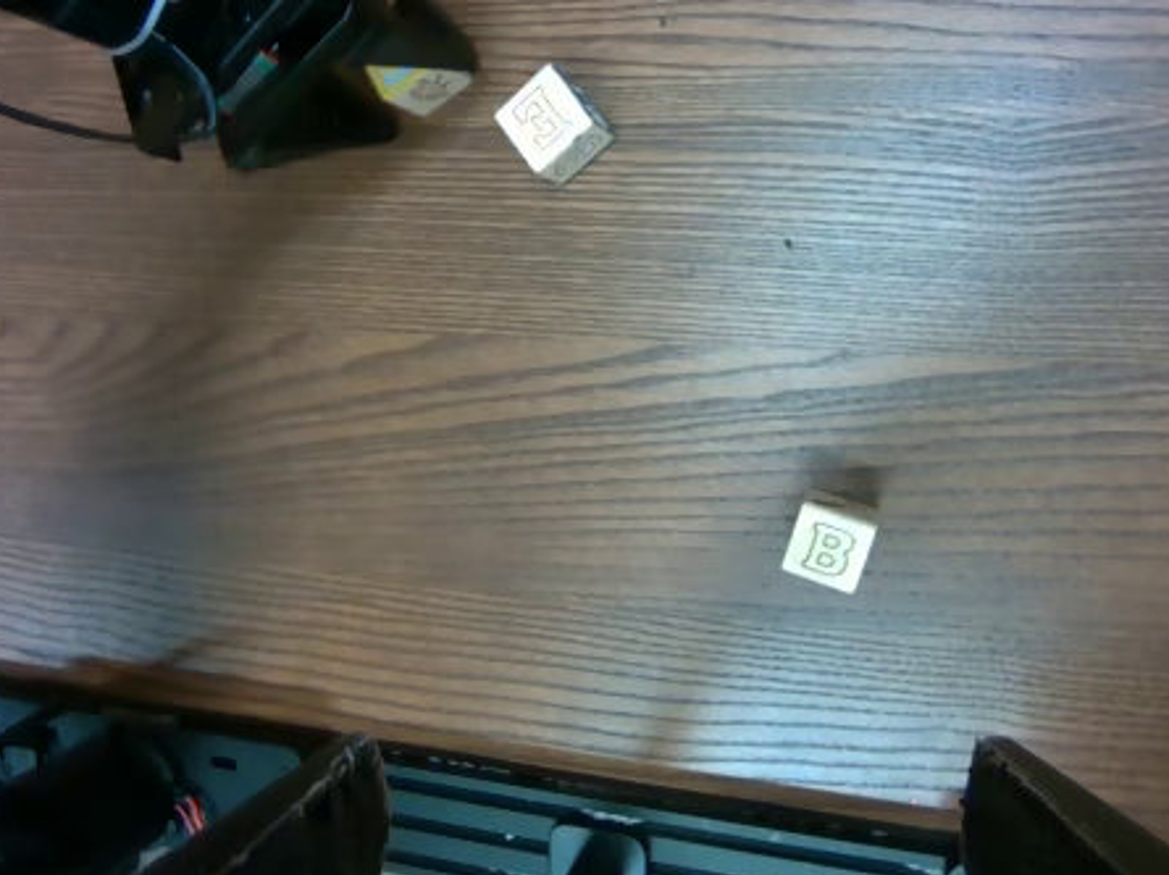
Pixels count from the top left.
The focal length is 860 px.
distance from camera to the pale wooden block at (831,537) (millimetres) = 331
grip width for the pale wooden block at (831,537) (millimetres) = 30
